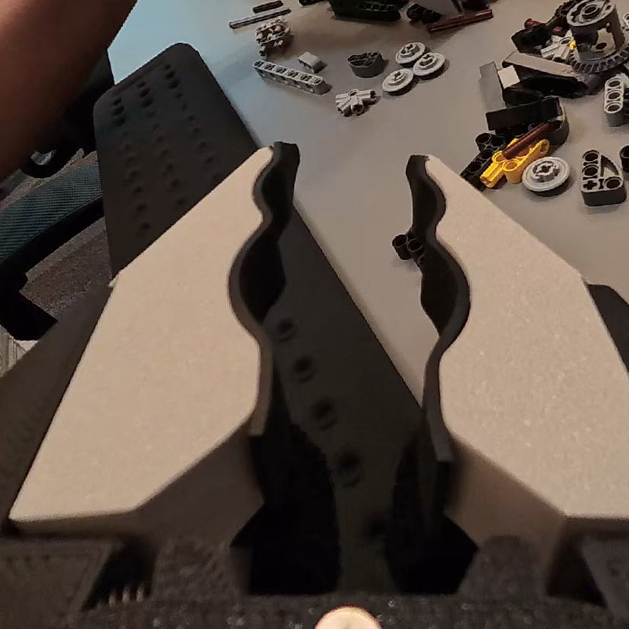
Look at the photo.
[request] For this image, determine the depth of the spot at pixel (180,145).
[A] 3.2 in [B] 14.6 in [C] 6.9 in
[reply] B
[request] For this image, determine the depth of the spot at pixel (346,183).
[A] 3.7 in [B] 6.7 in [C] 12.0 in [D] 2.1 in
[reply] C
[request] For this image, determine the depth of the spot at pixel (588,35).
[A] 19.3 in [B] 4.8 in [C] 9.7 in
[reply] C
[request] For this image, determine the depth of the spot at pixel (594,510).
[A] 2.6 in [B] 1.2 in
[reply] A
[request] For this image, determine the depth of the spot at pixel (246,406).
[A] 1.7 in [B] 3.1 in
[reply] B
